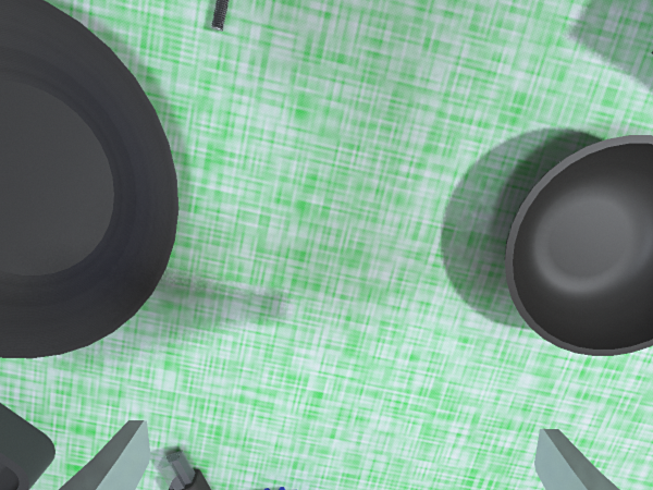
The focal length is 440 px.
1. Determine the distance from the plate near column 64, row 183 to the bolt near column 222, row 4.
Just about 3.9 inches.
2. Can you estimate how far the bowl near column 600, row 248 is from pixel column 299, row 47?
Estimated: 6.2 inches.
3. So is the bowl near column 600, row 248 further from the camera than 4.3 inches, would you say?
Yes
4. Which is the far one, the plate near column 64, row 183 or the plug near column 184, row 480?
The plug, by depth.
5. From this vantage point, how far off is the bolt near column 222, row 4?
That's 6.7 inches.
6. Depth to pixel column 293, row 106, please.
7.3 inches, roughly.
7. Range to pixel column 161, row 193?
The camera is 7.0 inches from pixel column 161, row 193.
